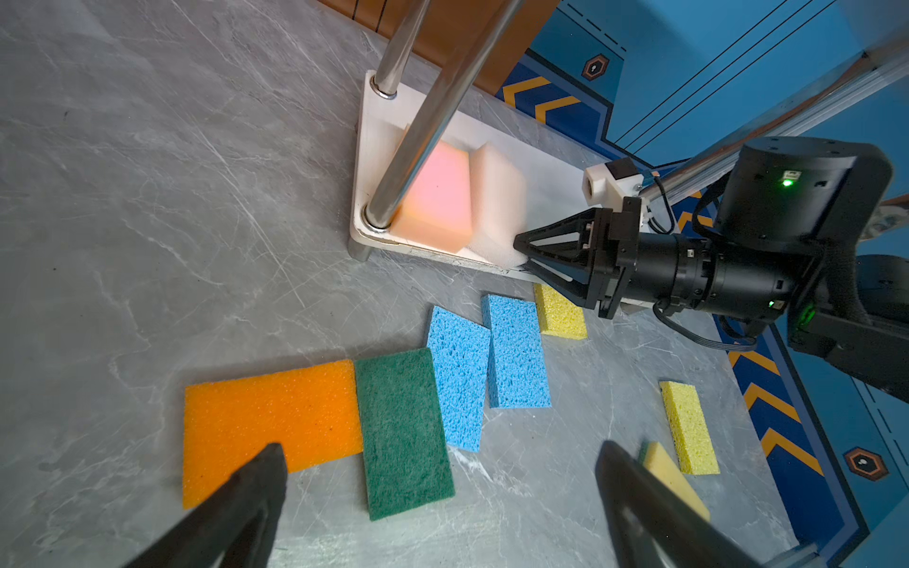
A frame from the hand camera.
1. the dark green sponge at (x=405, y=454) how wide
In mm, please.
67 mm
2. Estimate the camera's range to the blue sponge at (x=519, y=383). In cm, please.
Looks like 36 cm.
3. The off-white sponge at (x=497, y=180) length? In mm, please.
124 mm or so.
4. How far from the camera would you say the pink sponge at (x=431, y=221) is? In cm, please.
Around 28 cm.
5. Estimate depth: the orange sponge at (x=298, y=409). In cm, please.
24 cm or so.
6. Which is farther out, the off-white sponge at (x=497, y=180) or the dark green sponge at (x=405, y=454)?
The off-white sponge is further away.
